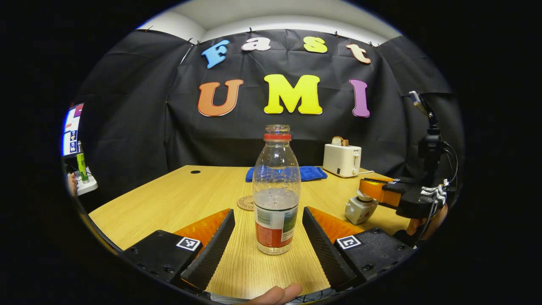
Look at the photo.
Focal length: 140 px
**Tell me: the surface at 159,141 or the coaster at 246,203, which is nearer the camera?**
Going with the coaster at 246,203.

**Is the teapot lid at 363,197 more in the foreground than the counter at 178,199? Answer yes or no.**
yes

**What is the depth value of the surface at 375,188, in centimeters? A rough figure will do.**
Estimated at 17 centimeters.

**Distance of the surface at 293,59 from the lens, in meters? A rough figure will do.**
Approximately 0.65 meters.

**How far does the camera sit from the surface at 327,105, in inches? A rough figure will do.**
About 26 inches.

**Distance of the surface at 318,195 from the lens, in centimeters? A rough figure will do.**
Approximately 38 centimeters.

